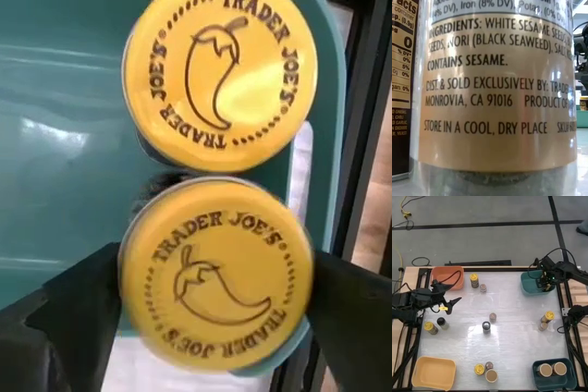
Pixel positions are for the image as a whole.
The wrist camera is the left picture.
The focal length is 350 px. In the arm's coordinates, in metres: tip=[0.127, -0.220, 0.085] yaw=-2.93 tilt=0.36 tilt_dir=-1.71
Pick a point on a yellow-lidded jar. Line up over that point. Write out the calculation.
Yellow-lidded jar: at (216, 272)
Going straight down, the gripper lands at: (213, 256)
Gap right in the picture ≈ -0.005 m
Gap up in the picture ≈ 0.001 m
Picture right, in the arm's axes = (cos(yaw), sin(yaw)) = (cos(-2.93), sin(-2.93)) = (-0.978, -0.210)
Picture up, in the arm's axes = (-sin(yaw), cos(yaw)) = (0.210, -0.978)
Move = gap right × picture right + gap up × picture up = -0.005 × (-0.978, -0.210) + 0.001 × (0.210, -0.978) = (0.005, 0.000) m
New position = tip + move = (0.127, -0.220) + (0.005, 0.000) = (0.132, -0.220) m
Distance to move = √(0.005² + 0.000²) = 0.005 m
Lined up already (within 0.02 m)? 0.005 < 0.02, so yes
